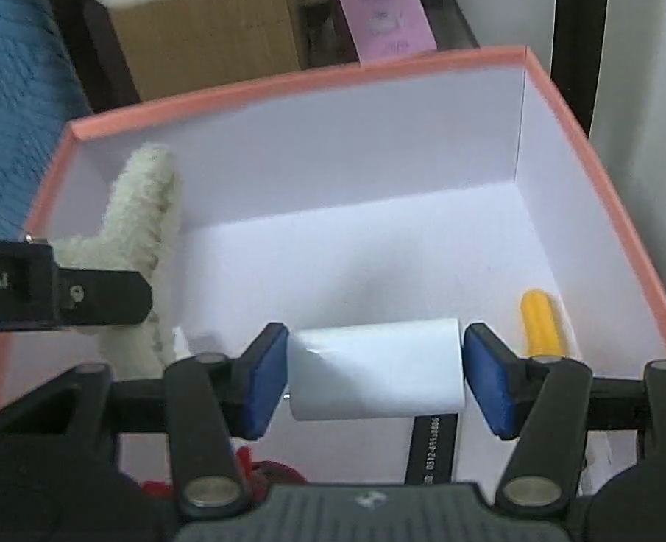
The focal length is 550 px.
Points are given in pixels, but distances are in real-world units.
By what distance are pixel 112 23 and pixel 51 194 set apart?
0.360 ft

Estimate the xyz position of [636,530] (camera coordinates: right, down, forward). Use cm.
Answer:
(3.2, 2.9, 4.8)

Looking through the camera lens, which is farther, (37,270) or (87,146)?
(87,146)

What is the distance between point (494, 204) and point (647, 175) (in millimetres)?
166

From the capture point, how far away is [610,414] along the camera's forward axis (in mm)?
87

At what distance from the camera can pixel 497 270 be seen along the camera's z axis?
1.019ft

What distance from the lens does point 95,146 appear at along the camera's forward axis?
1.012 ft

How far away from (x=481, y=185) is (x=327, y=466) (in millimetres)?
198

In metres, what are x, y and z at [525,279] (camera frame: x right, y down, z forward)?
(0.111, 0.006, 0.303)

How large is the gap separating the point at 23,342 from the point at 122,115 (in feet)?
0.458

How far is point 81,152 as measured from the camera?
30.8 centimetres

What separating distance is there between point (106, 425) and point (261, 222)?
0.286m

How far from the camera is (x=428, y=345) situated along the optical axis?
0.127m

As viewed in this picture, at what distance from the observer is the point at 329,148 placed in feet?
1.042

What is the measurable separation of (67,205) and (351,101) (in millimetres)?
179

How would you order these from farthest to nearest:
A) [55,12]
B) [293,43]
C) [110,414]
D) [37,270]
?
[293,43], [55,12], [37,270], [110,414]

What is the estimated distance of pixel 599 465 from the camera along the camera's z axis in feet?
0.779

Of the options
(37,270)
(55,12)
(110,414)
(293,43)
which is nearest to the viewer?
(110,414)

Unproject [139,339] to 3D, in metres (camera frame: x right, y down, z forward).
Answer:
(-0.069, 0.025, 0.185)

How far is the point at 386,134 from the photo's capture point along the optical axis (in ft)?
1.016

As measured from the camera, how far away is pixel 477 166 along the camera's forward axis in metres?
0.330

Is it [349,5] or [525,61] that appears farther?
[349,5]
